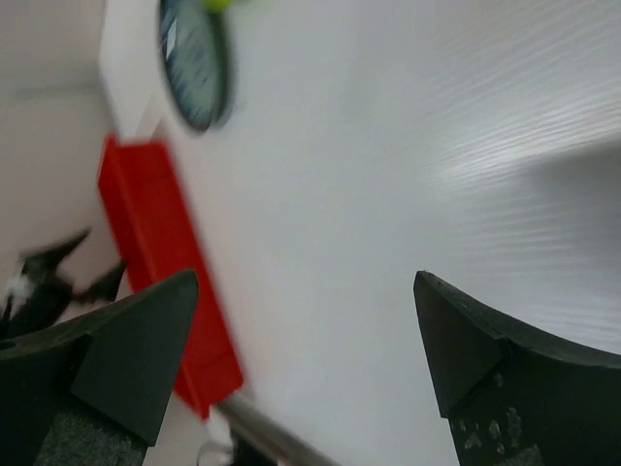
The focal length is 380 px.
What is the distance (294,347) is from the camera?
0.410 meters

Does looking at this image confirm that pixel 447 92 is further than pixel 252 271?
No

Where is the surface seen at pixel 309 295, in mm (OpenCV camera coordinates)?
(-9, 60, 353)

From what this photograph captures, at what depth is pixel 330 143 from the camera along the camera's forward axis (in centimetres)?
26.9

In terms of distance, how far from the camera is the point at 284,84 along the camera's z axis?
0.293m

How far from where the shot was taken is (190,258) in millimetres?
566

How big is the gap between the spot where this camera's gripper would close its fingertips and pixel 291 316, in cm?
25.6

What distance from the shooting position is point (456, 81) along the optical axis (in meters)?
0.182

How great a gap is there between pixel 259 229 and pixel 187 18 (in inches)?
9.03

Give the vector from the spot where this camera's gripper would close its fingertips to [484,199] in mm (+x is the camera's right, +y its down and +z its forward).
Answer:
(87, -34, 38)

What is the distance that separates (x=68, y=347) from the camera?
0.246 feet

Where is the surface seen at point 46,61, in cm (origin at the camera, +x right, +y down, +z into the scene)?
(-53.4, -33.0, 73.6)

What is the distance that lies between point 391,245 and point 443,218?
0.047 metres

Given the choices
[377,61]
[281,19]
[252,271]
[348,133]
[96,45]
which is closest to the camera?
[377,61]

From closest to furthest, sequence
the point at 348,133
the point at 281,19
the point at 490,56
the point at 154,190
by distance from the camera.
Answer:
the point at 490,56 → the point at 348,133 → the point at 281,19 → the point at 154,190

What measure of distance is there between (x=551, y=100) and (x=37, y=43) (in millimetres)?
844

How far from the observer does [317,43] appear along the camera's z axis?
0.251 m

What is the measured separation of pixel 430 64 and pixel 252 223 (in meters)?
0.263

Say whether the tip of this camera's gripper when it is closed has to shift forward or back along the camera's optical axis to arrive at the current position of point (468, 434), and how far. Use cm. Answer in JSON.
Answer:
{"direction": "back", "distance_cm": 5.3}

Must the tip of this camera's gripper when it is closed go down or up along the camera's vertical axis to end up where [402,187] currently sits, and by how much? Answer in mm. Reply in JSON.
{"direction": "up", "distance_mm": 44}

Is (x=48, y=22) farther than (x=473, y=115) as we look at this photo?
Yes

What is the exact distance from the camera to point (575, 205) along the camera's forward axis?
6.11 inches

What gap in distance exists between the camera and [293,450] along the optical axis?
506 millimetres

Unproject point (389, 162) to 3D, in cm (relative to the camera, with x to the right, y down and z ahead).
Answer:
(4.2, -4.1, 23.0)

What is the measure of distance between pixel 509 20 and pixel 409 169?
0.086 meters

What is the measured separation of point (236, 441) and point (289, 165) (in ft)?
1.865

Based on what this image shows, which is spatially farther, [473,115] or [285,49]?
[285,49]
